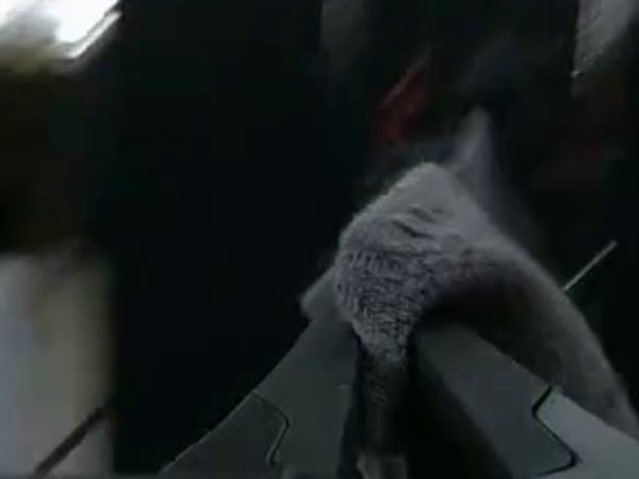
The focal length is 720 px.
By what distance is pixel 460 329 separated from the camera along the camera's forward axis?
0.10 meters

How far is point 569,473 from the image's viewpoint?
0.194ft

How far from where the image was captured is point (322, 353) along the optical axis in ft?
0.28

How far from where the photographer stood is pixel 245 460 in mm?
61

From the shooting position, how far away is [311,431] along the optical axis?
2.60 inches

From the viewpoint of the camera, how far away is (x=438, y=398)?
8.0cm

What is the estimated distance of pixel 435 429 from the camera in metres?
0.08
